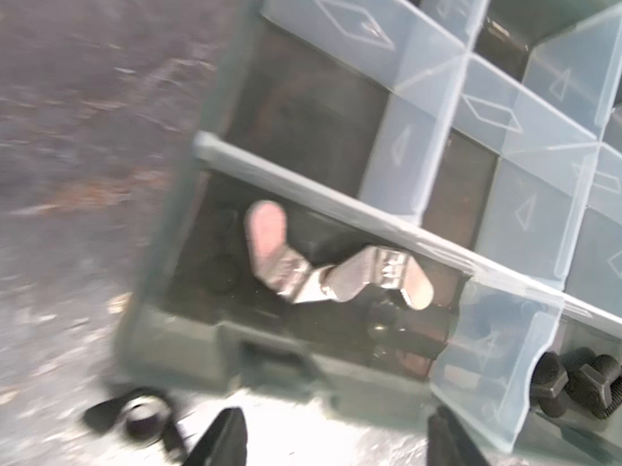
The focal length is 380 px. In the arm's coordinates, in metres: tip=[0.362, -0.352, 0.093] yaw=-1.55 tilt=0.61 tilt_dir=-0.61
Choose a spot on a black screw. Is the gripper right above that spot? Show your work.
Black screw: pixel (549, 376)
Going straight down, the gripper lands at: (265, 343)
Gap right in the image ≈ 0.156 m
Gap up in the image ≈ -0.032 m
Image right, in the arm's axes = (cos(yaw), sin(yaw)) = (cos(-1.55), sin(-1.55)) = (0.021, -1.000)
Image up, in the arm's axes = (-sin(yaw), cos(yaw)) = (1.000, 0.021)
Move = gap right × image right + gap up × image up = 0.156 × (0.021, -1.000) + (-0.032) × (1.000, 0.021) = (-0.029, -0.157) m
New position = tip + move = (0.362, -0.352) + (-0.029, -0.157) = (0.333, -0.509) m
Length of the move = √((-0.029)² + (-0.157)²) = 0.160 m
Lined up (within 0.02 m)? 0.160 ≥ 0.02, so no
